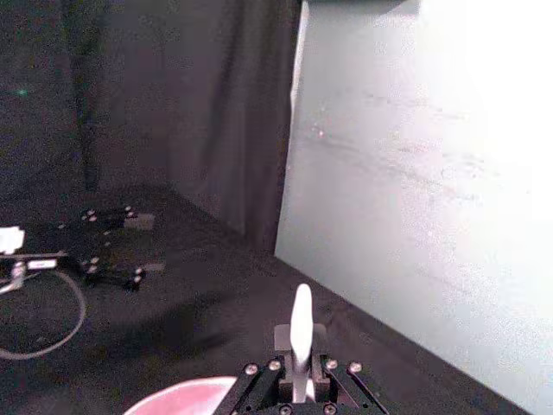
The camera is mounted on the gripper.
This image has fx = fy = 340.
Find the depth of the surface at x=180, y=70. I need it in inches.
About 30.7 in.

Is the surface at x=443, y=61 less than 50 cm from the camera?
nope

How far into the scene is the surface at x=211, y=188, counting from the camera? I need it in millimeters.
Close to 940 mm.

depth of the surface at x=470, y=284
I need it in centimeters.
It's 68.3 cm away.

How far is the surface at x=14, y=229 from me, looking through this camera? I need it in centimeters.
Its depth is about 33.1 cm.

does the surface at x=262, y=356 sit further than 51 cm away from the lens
nope

